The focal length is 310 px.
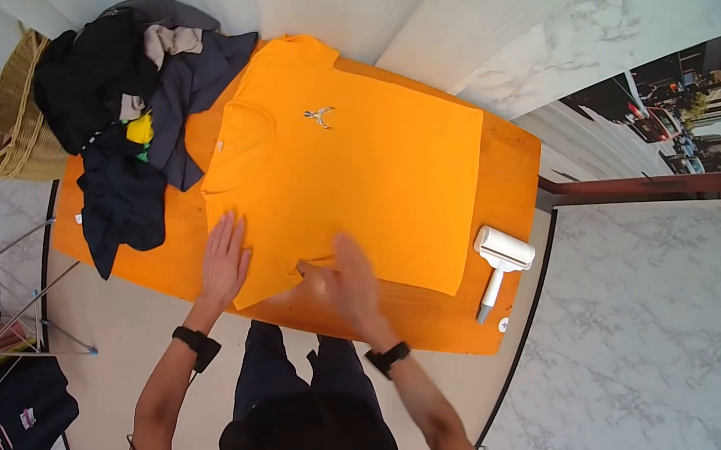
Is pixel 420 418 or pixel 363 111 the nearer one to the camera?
pixel 420 418

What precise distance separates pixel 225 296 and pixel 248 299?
0.263 ft

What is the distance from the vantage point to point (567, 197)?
4.566 ft

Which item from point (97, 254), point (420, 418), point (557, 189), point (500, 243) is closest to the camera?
point (420, 418)

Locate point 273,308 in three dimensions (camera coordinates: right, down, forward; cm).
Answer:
(-17.8, 17.1, 59.5)

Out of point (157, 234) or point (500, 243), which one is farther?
point (500, 243)

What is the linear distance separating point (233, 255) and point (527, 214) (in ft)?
2.256

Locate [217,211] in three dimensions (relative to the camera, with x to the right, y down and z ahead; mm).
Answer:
(-278, -27, 553)

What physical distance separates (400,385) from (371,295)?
0.162 metres

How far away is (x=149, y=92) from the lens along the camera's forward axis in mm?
415

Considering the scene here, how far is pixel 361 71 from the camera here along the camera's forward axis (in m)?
0.612

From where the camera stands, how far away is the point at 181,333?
1.360 ft

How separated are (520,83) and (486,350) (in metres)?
0.645

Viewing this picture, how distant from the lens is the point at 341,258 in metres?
0.516

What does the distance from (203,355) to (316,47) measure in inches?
25.84

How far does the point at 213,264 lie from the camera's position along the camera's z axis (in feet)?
1.613

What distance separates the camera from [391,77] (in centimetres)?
62.8

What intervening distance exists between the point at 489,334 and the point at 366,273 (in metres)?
0.409

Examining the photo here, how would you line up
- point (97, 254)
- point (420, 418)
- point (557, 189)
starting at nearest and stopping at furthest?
point (420, 418), point (97, 254), point (557, 189)

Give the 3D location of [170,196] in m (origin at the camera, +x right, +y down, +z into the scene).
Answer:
(-0.385, -0.060, 0.536)

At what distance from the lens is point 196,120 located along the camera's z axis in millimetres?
550

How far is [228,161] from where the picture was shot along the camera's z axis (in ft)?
1.829

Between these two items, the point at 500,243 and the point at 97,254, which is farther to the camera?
the point at 500,243
